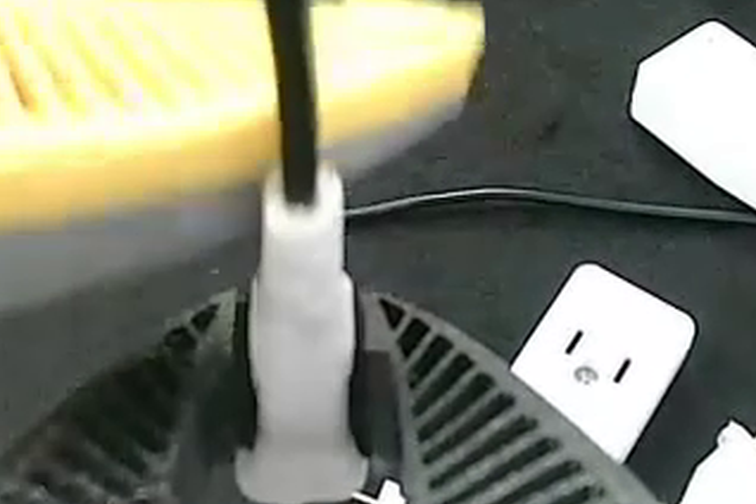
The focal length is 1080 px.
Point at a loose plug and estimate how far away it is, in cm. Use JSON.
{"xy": [750, 483], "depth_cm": 22.6}
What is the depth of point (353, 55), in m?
0.095
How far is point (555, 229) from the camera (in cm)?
27.3
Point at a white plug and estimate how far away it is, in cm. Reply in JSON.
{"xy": [303, 279], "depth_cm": 9.8}
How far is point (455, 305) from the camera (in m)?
0.265
